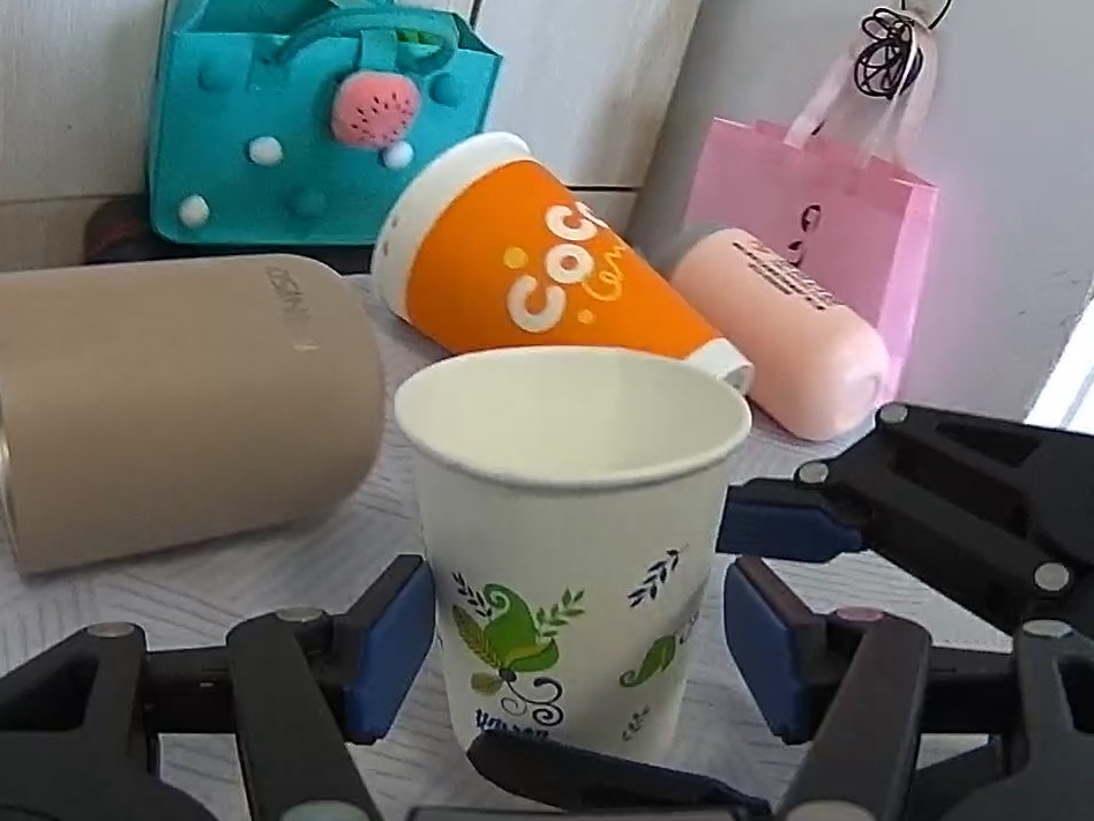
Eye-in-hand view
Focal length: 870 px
Suppose the image were accidentally flipped horizontally. Would the tan tumbler then show up to the left or right of the pink bottle at column 793, row 330?
Right.
Trimming the image upward from its lower edge, which of the tan tumbler or the white paper cup is the last to be trimmed off?
The tan tumbler.
Which side of the tan tumbler would you tap to send it away from the middle of the picture, left or right?
Right.
If the robot turned its wrist camera as little as possible so that the teal felt bag at column 319, row 111 ended up dead centre, would it turn left or right?
Left.
If a depth cutoff kept only the closer of the pink bottle at column 793, row 330 and the tan tumbler, would the pink bottle at column 793, row 330 be kept?
No.
A lid slides in horizontally and hides the pink bottle at column 793, row 330 only after hiding the white paper cup. From which side of the image does it enter: right or left?
Left.
